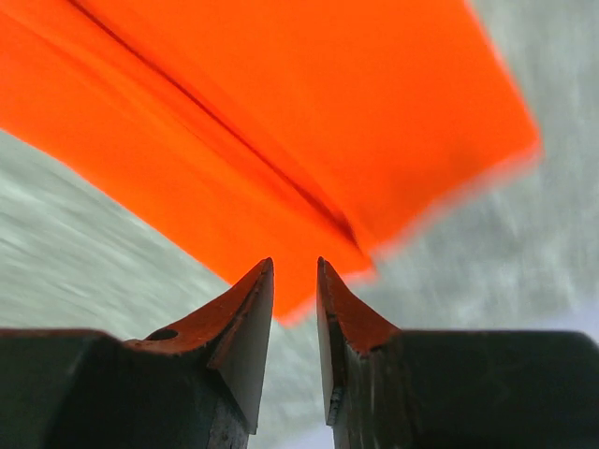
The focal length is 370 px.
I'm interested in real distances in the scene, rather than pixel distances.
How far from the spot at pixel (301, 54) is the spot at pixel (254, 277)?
123 millimetres.
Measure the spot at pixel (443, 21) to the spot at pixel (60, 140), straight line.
213 millimetres.
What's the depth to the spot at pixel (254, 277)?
123 millimetres.
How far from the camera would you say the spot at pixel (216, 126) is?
208 millimetres.
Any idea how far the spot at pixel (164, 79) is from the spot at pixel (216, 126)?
35 millimetres.
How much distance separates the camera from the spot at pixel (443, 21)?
181 millimetres.
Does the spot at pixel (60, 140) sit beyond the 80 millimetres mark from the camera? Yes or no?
Yes.
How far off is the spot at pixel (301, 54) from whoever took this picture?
187 millimetres.
